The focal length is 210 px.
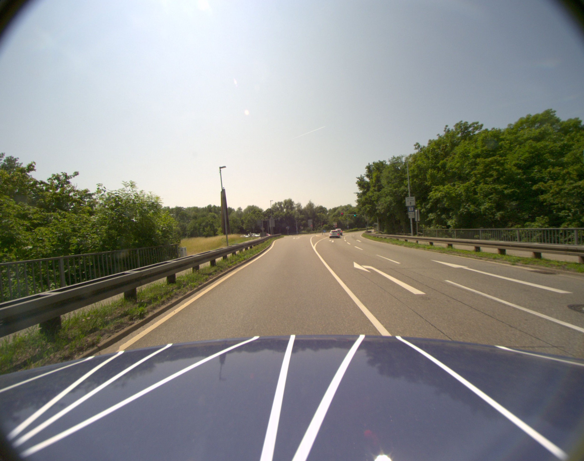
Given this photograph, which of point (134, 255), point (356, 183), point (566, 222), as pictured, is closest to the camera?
point (134, 255)

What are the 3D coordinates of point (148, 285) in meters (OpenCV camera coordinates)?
(-3.03, 1.10, 4.31)

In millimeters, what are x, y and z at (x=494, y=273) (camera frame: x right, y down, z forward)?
(6985, 1393, 7104)

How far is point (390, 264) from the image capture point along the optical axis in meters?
9.47

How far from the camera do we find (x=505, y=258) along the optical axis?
343 inches

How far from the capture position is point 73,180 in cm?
1066

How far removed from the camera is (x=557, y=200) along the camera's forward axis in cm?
1069

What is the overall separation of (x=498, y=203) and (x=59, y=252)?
24.5 m

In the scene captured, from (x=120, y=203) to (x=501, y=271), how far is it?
14.0 metres

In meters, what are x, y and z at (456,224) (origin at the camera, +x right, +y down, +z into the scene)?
(13.21, -0.70, 16.61)

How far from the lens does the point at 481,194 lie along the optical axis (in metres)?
16.5

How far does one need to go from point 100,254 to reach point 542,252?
15311 mm

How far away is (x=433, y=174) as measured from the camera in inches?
748

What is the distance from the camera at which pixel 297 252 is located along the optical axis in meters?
15.5

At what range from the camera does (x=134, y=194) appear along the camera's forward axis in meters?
8.85

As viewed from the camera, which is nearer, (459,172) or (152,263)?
(152,263)

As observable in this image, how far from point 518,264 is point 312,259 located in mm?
8416

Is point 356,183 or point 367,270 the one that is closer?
point 367,270

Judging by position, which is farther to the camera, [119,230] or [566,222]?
[566,222]

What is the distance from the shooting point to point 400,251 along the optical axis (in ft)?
46.3

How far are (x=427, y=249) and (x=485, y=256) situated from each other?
159 inches

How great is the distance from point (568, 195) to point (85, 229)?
2199cm

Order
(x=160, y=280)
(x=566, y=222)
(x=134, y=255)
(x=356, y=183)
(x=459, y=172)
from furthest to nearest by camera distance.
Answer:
(x=356, y=183), (x=459, y=172), (x=566, y=222), (x=134, y=255), (x=160, y=280)
